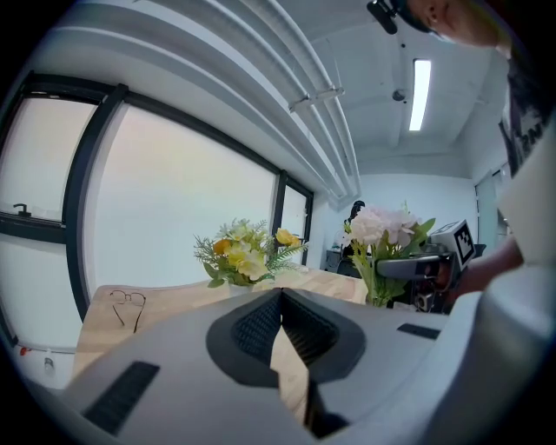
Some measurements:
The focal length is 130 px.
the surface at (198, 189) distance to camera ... 0.867 m.
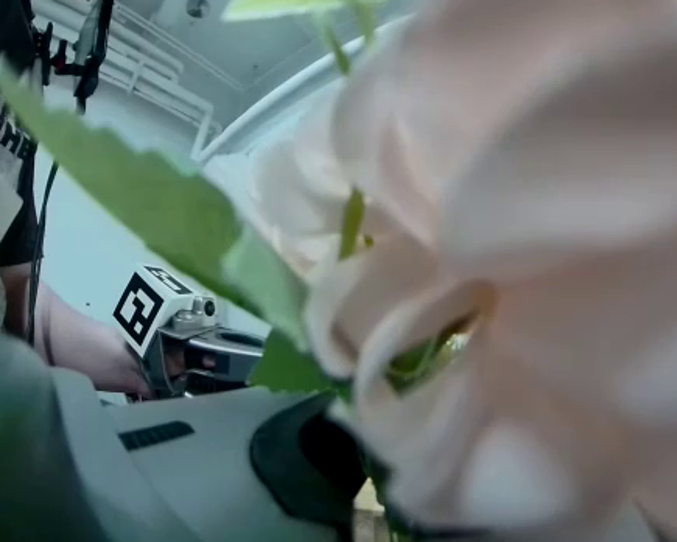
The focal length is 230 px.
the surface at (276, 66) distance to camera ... 1.853 m.
